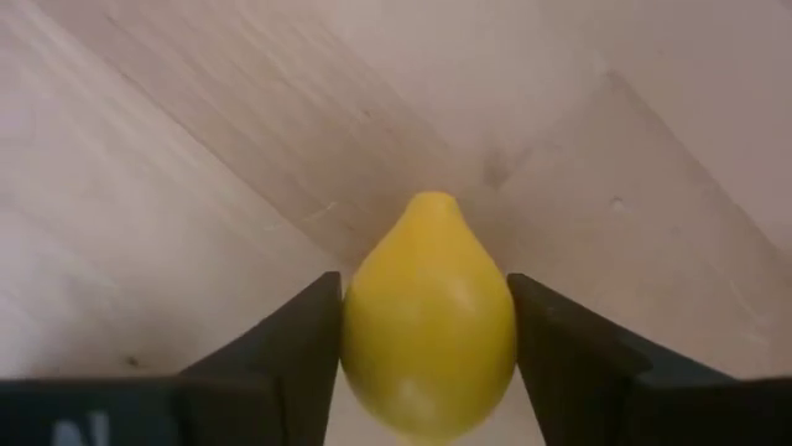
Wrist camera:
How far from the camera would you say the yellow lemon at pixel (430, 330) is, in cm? 8.5 centimeters
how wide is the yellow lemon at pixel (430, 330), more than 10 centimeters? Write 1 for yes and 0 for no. 0
